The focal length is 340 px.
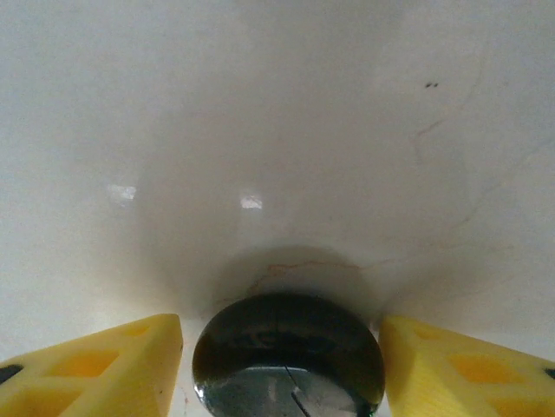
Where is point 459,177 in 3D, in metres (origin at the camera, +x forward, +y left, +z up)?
(0.067, -0.037, 0.006)

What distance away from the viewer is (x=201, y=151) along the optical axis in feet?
0.23

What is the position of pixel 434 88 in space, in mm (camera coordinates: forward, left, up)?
(58, -28, 21)

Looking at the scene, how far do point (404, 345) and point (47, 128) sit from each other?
0.09 metres

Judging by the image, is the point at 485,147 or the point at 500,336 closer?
the point at 485,147

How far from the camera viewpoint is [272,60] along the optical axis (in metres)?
0.06

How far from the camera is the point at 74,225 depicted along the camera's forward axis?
8.2 cm

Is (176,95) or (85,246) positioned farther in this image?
(85,246)

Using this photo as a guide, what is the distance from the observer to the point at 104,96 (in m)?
0.06

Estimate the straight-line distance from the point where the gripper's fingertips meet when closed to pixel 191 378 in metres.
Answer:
0.04

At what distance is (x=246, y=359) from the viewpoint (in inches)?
2.88

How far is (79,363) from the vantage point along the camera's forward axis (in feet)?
0.23

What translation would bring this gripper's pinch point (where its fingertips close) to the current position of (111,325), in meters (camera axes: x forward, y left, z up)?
(0.009, 0.051, -0.002)

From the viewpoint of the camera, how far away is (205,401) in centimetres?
8.2

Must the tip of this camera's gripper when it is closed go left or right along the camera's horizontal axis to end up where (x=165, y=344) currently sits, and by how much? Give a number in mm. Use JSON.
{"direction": "left", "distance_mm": 28}

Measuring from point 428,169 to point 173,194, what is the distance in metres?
0.05

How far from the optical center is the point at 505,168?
0.07 metres

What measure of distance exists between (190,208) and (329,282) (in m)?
0.04

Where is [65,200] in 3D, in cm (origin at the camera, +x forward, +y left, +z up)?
(7.8, 4.8, 0.2)

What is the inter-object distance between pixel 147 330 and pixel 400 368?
0.06 m

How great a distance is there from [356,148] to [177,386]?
0.10 meters

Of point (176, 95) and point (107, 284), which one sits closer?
point (176, 95)

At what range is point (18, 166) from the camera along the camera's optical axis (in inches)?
2.90

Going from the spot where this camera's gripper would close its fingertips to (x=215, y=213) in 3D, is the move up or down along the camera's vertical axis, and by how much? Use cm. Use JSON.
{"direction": "up", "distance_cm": 3.3}

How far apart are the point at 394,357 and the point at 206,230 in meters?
0.06
